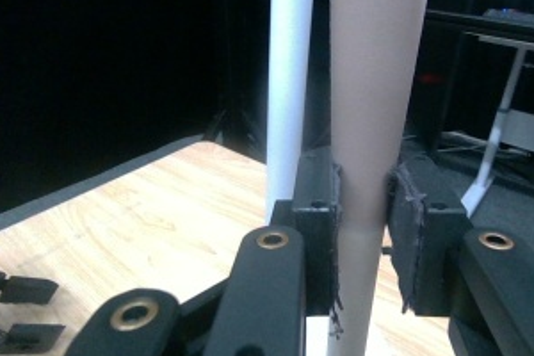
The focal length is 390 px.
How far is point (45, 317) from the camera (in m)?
0.370
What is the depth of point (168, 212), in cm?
52.3
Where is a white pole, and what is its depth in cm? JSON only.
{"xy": [285, 54], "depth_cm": 16.9}
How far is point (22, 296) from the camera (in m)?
0.359
